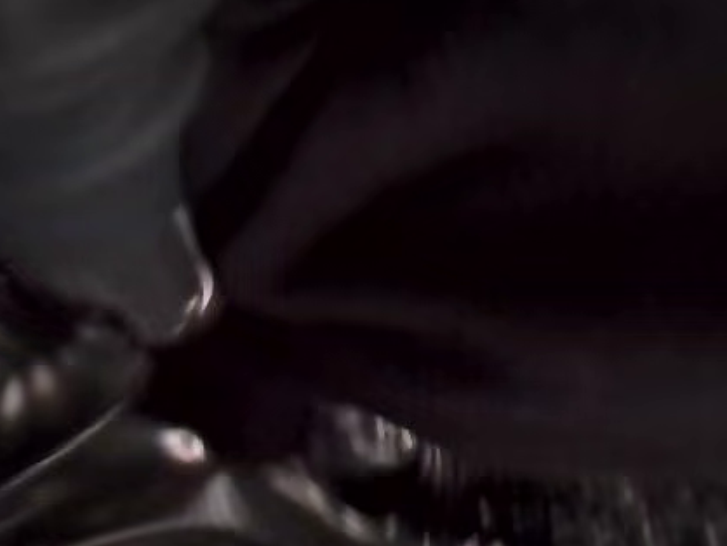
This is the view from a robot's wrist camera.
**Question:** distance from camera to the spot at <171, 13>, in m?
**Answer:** approx. 0.063 m

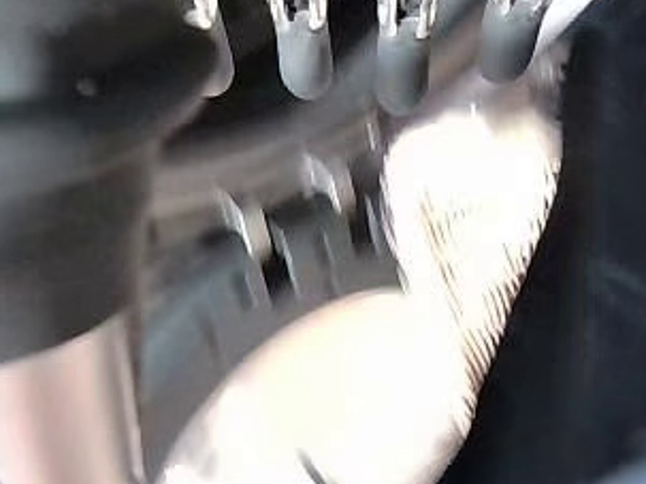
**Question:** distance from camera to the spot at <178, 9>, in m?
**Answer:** approx. 0.066 m

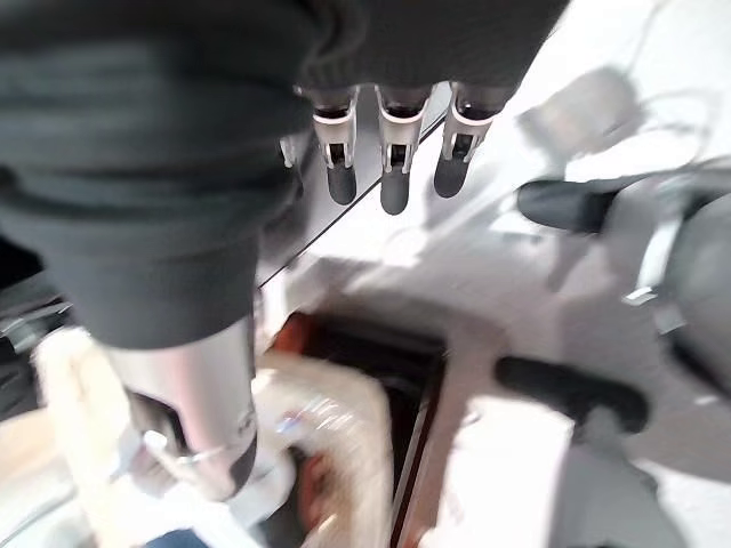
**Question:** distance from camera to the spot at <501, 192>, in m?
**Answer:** approx. 0.576 m

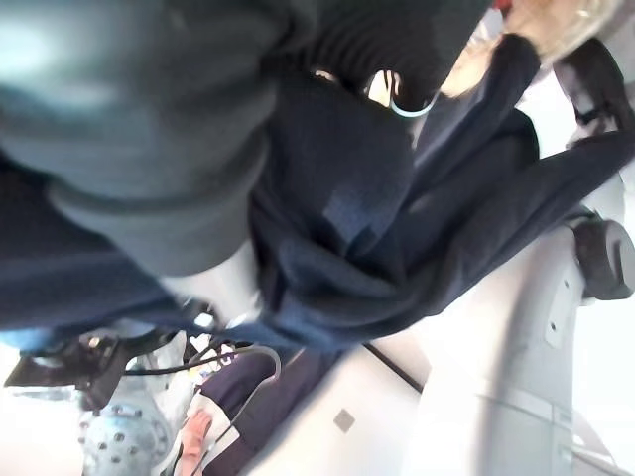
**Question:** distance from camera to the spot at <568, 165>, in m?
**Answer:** approx. 0.162 m

